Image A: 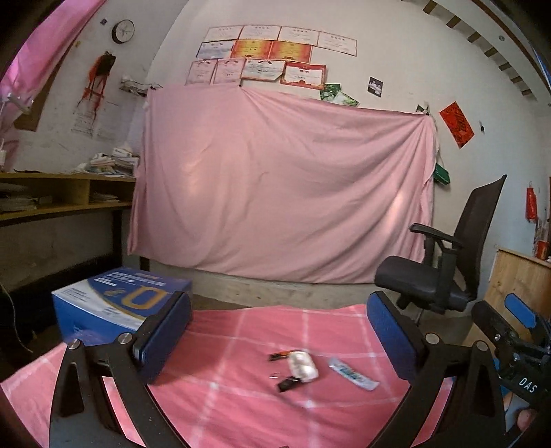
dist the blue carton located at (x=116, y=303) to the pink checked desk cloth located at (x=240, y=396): 16.2 centimetres.
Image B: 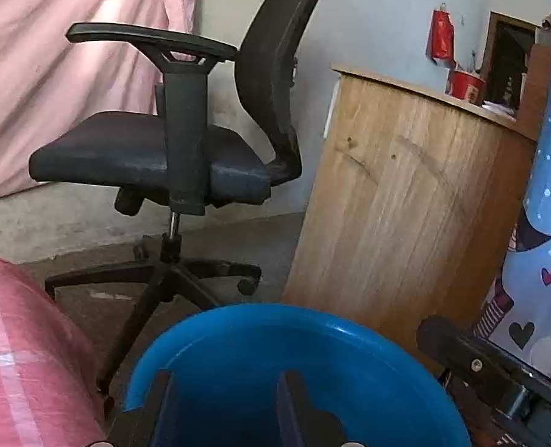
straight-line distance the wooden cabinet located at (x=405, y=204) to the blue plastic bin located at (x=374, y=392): 35.6 centimetres.
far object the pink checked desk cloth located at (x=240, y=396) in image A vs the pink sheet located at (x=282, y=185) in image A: The pink sheet.
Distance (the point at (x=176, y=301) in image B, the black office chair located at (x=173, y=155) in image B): 58.5 centimetres.
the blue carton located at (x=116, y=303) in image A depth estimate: 17.0 centimetres.
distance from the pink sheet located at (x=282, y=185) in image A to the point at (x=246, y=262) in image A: 46.6 centimetres.
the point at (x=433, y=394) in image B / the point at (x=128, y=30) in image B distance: 51.7 centimetres.
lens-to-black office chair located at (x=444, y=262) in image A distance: 51.1 centimetres.
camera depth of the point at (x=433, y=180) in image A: 100.8 centimetres.
